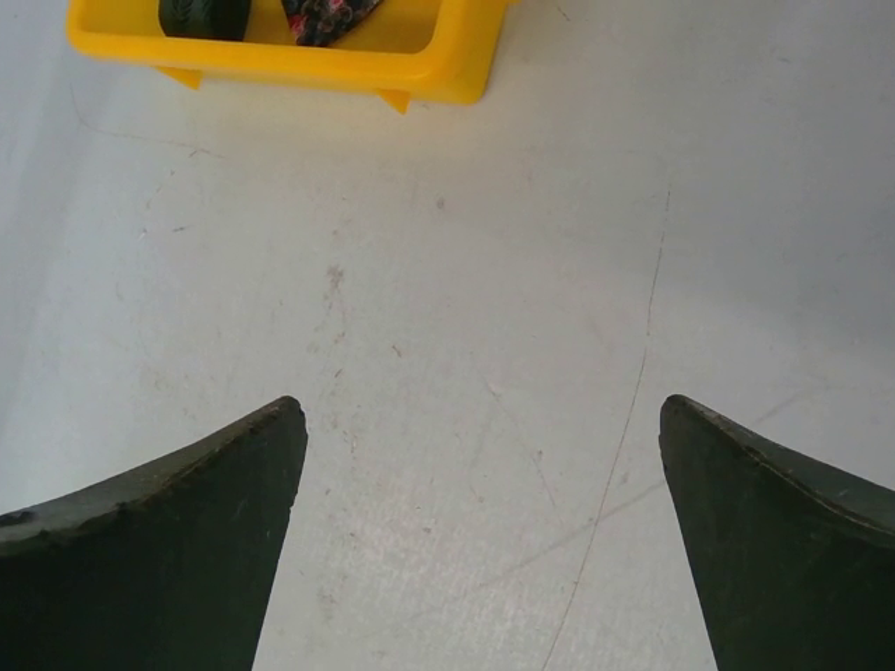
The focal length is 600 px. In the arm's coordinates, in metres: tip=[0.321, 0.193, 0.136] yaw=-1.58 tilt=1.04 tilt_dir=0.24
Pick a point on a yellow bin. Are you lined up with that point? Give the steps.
Yellow bin: pixel (449, 27)
Where the gripper would land, going straight down: (596, 405)
Offset right in the image ≈ -0.040 m
Offset up in the image ≈ 0.152 m
Image right, in the arm's axes = (cos(yaw), sin(yaw)) = (cos(-1.58), sin(-1.58)) = (-0.009, -1.000)
Image up, in the arm's axes = (-sin(yaw), cos(yaw)) = (1.000, -0.009)
Move = offset right × image right + offset up × image up = -0.040 × (-0.009, -1.000) + 0.152 × (1.000, -0.009) = (0.152, 0.039) m
Goal = tip + move = (0.321, 0.193) + (0.152, 0.039) = (0.473, 0.232) m
Distance to move = √(0.152² + 0.039²) = 0.157 m
Lined up (within 0.02 m)? 0.157 ≥ 0.02, so no
